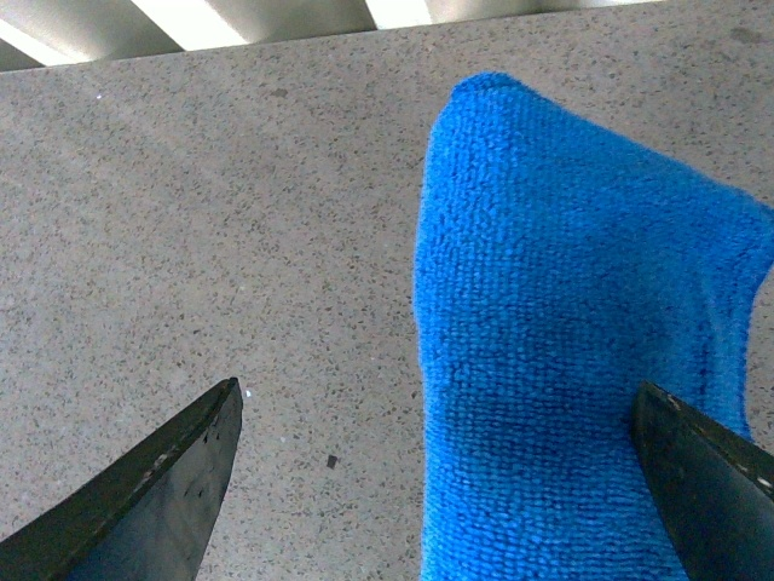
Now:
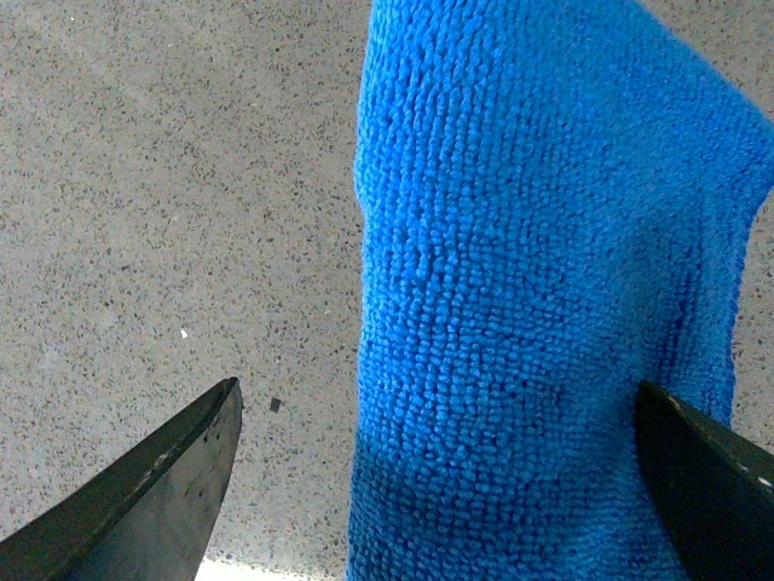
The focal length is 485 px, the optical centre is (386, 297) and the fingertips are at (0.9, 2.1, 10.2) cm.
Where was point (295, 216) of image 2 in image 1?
[351, 287]
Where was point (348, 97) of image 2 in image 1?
[399, 181]
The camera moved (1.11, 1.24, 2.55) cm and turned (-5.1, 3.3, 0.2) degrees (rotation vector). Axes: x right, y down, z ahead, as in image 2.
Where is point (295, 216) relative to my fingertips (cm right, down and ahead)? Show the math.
In image 1: (351, 287)
Lens distortion: small
Corrected for the turn = (351, 287) rotated by (5.1, -3.3, -0.2) degrees = (322, 244)
Shift in y = 244 - 216 = 28 px
Pixels from centre = 244 - 297 = -53 px
Depth = (focal length * move down - pixels from centre * move ahead) / shift = (485 * 1.24 - (-53) * 2.55) / 28 = (601.4 - (-135.15)) / 28 = 736.55 / 28 = 26.3 cm
Right of the camera = (x - centre x) * depth / focal length = (295 - 386) * 26.3 / 485 = -4.9 cm
Down from the camera = (y - centre y) * depth / focal length = (216 - 297) * 26.3 / 485 = -4.4 cm
From the fingertips = (right, down, depth) - fingertips = (-4.9, -4.4, 26.3) - (0.9, 2.1, 10.2) = (-5.8, -6.5, 16.1) cm
Would the fingertips close on that exact spot? no
